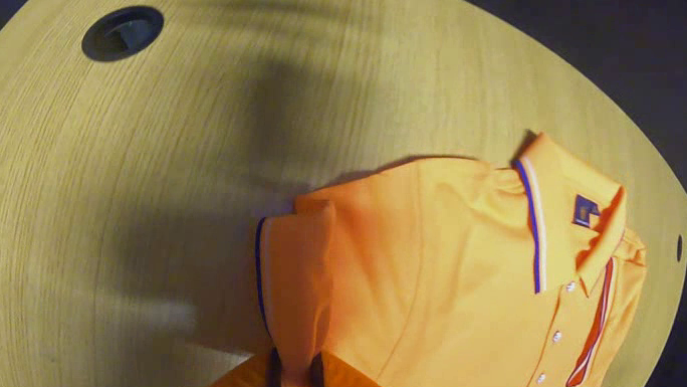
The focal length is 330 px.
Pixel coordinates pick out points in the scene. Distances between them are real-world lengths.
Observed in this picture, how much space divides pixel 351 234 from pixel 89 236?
144 millimetres

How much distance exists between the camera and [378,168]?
0.597 feet

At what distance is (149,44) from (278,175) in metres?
0.132

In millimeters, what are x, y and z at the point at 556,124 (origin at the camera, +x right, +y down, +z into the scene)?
(197, -76, 241)

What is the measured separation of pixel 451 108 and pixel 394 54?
56 mm

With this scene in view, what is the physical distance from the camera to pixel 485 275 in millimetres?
185

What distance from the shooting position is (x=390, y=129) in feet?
0.619

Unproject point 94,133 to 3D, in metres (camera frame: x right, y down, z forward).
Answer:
(-0.138, -0.044, 0.140)

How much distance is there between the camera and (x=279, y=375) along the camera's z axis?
0.101m

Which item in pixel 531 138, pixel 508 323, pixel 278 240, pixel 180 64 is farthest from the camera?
pixel 531 138

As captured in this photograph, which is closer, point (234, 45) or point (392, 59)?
point (234, 45)

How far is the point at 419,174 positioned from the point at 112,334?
20.3 centimetres

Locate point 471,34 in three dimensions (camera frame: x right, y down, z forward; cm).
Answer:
(11.5, -15.6, 23.1)

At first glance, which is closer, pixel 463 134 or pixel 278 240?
pixel 278 240

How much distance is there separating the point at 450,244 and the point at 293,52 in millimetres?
161

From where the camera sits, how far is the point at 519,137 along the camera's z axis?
0.221 metres

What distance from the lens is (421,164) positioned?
18.6cm

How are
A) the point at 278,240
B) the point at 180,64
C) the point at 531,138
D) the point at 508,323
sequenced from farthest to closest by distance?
the point at 531,138 > the point at 508,323 > the point at 180,64 > the point at 278,240

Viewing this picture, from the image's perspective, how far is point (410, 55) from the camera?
20.6 centimetres

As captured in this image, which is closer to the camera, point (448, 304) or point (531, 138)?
point (448, 304)

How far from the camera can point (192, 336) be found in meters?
0.138

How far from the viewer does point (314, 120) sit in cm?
17.7

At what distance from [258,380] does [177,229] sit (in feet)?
0.309
